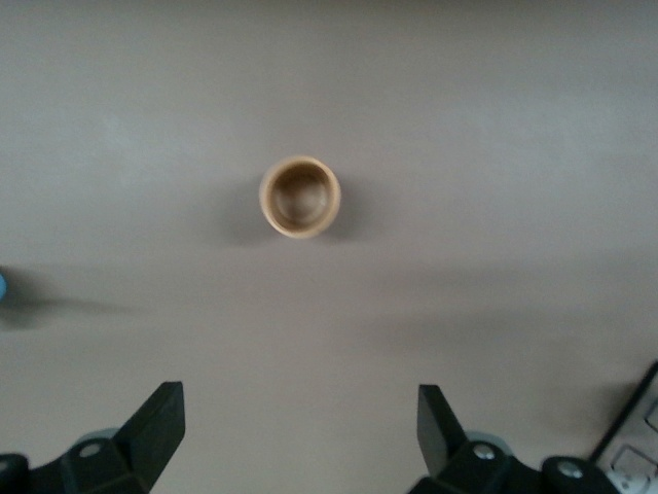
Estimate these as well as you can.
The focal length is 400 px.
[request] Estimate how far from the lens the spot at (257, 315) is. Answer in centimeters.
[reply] 55.4
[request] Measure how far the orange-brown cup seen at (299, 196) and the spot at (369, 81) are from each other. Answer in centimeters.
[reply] 17.5
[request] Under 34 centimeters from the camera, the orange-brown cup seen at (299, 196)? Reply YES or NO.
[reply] NO.
